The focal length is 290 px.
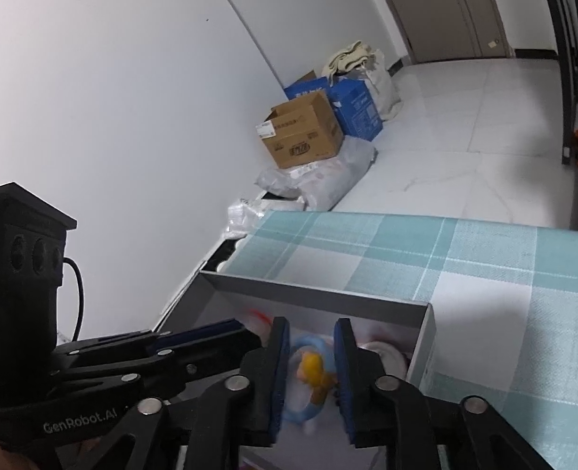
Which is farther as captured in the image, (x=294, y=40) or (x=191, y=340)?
(x=294, y=40)

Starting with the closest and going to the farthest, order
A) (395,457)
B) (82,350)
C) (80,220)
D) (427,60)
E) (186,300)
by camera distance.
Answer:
1. (395,457)
2. (82,350)
3. (186,300)
4. (80,220)
5. (427,60)

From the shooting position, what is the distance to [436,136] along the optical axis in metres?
1.06

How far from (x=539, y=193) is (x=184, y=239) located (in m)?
1.18

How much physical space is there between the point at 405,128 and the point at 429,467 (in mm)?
1409

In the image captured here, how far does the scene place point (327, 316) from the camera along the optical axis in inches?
6.68

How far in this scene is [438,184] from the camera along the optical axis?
0.86 metres

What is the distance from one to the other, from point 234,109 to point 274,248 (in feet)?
3.08

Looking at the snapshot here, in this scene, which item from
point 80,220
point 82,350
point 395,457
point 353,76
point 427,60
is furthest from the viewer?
point 427,60

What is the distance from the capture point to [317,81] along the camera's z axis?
109.6 cm

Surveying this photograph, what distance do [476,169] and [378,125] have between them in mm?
582

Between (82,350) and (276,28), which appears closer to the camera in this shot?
(82,350)

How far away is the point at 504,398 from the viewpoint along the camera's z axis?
0.345ft

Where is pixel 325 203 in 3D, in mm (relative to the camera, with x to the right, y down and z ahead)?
(127, -108, 1002)

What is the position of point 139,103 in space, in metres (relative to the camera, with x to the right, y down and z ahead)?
(-0.505, -0.444, 0.809)

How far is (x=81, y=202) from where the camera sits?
0.73 metres

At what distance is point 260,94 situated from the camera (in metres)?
1.14

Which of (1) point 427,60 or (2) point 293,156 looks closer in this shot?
(2) point 293,156

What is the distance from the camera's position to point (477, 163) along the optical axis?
2.734ft

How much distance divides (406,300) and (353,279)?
107mm

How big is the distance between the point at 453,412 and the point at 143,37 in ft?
3.80

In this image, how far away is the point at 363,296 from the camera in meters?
0.13

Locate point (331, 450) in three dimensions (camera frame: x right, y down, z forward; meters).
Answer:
(0.022, 0.124, 0.132)
